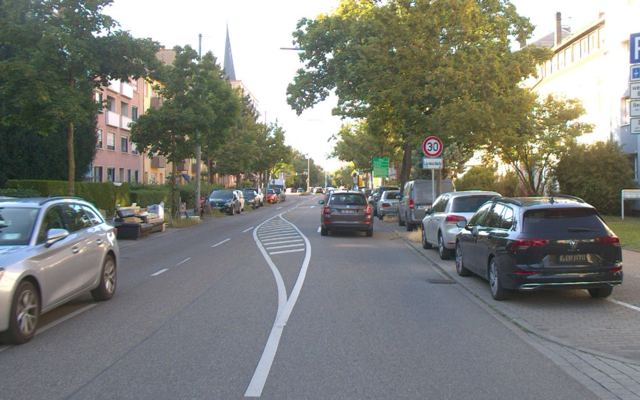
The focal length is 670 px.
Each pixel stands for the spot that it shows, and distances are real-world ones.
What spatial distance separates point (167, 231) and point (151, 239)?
3.61m

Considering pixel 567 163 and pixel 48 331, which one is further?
pixel 567 163

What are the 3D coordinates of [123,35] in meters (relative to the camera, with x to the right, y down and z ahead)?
(-5.15, -4.12, 17.68)

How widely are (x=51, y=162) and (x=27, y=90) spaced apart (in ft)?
45.7

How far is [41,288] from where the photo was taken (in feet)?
24.7

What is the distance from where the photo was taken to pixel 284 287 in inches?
418

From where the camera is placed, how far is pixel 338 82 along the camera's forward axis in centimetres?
2607

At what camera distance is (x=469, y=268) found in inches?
483

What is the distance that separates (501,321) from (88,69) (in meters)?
12.9

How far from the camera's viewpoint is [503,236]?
943 cm

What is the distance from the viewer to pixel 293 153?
77.0m

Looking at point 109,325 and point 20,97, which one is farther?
point 20,97

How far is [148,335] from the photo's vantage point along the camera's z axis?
7141 millimetres

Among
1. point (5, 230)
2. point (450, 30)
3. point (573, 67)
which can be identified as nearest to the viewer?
point (5, 230)

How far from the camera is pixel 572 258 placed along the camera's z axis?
8886 mm

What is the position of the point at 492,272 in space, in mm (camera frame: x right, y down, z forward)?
(2658, 1064, 10162)

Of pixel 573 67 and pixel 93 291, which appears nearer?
pixel 93 291

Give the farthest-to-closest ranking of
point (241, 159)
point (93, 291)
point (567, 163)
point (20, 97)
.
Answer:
point (241, 159) → point (567, 163) → point (20, 97) → point (93, 291)

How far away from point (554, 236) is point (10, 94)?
14.2 meters

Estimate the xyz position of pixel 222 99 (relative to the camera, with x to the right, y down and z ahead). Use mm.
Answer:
(-5522, -5430, 37775)

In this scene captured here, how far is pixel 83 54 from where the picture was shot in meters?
16.8

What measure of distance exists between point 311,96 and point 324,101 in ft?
1.96

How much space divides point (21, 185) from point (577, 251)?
76.8 feet
